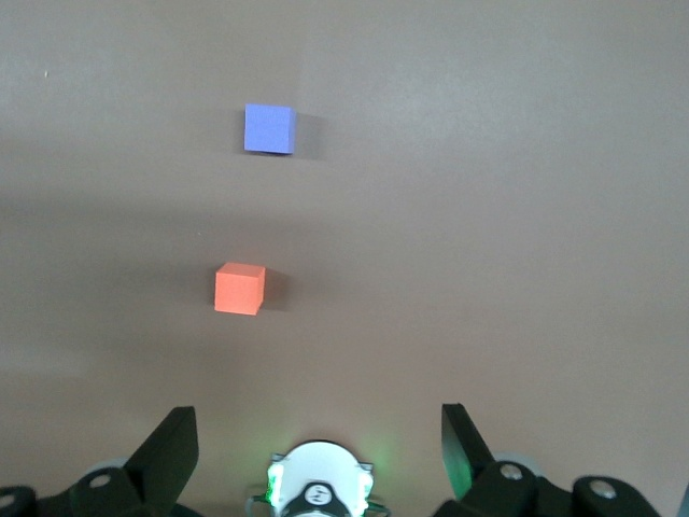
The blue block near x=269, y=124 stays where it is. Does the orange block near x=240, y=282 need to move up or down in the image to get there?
up
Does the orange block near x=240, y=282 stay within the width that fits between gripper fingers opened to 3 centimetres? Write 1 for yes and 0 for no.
0
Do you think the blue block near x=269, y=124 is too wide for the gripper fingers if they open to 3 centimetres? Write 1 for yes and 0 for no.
1
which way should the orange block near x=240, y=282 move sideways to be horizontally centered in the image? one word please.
right
